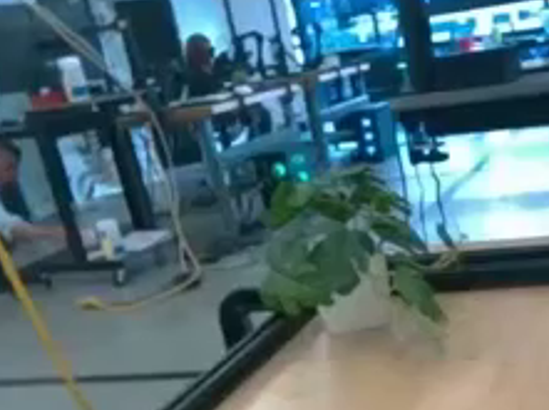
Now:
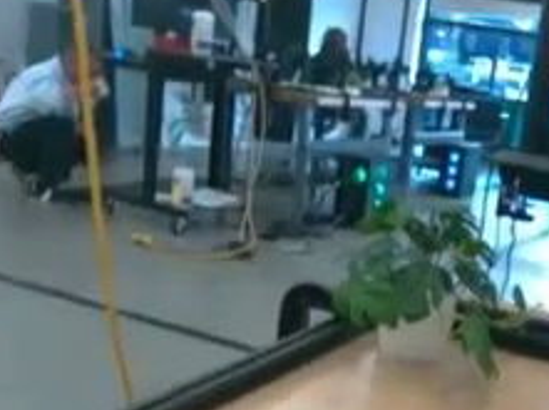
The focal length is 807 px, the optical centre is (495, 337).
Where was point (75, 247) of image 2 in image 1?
[20, 331]
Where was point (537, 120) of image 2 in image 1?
[420, 57]
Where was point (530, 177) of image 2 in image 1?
[432, 117]
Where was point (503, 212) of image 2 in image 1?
[417, 159]
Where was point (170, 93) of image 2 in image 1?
[65, 149]
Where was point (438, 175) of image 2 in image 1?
[356, 145]
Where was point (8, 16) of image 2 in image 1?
out of view
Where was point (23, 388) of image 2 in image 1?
out of view
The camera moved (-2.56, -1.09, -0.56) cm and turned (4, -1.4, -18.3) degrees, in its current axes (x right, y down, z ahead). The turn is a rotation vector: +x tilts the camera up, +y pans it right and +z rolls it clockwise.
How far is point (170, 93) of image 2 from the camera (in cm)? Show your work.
Same point in image 1: (65, 149)
Lens distortion: small
With the camera's turn undone = (65, 149) rotated by (-4, 1.4, 18.3) degrees = (167, 91)
Parallax in x = 167 − 170 = -3 px, too small to triangulate
Estimated depth ≈ 416.7 cm
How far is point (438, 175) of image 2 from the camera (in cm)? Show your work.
Same point in image 1: (356, 145)
Lens distortion: small
With the camera's turn undone = (356, 145) rotated by (-4, 1.4, 18.3) degrees = (435, 173)
Parallax in x = 435 − 438 = -3 px, too small to triangulate
Estimated depth ≈ 440.1 cm
